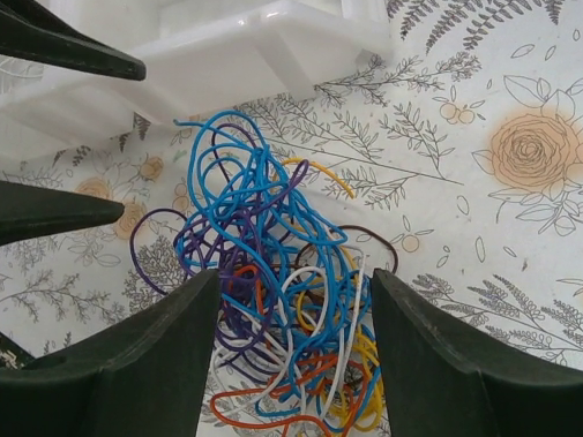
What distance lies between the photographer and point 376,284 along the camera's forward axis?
5.60 inches

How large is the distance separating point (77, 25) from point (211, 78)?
0.09 m

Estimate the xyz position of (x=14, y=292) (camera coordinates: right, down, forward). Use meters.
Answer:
(-0.207, 0.055, 0.339)

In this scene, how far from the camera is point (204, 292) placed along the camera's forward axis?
128 millimetres

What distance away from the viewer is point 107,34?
11.33 inches

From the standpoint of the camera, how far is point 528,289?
0.21 metres

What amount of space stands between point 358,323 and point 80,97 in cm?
20.0

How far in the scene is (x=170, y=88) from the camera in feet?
0.86

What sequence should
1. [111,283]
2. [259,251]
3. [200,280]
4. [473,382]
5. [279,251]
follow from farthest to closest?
[111,283], [279,251], [259,251], [200,280], [473,382]

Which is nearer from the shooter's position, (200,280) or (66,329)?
(200,280)

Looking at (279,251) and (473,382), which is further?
(279,251)

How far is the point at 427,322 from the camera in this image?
0.10m

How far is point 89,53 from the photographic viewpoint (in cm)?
15.4

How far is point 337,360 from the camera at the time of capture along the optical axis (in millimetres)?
202

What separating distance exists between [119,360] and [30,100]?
0.24 metres

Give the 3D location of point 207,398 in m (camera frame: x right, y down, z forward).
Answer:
(-0.049, 0.105, 0.262)

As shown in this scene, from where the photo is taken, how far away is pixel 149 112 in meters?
0.29

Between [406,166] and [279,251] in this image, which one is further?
[406,166]

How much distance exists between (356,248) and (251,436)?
4.66 inches

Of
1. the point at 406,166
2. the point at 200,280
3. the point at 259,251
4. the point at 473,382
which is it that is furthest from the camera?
the point at 406,166

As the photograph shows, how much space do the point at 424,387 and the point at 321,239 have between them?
0.14 meters

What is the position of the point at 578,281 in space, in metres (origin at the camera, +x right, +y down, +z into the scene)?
(0.134, 0.030, 0.207)

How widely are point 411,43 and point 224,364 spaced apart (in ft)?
0.71
